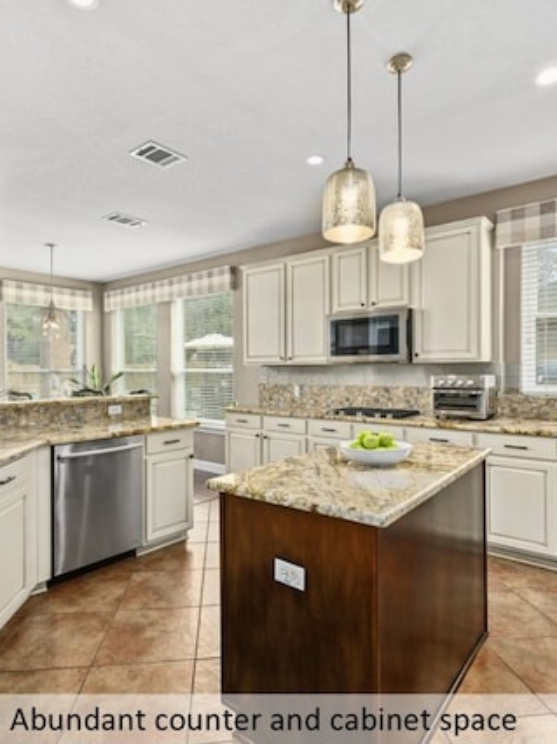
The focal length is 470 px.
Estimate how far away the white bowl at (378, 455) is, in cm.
187.3
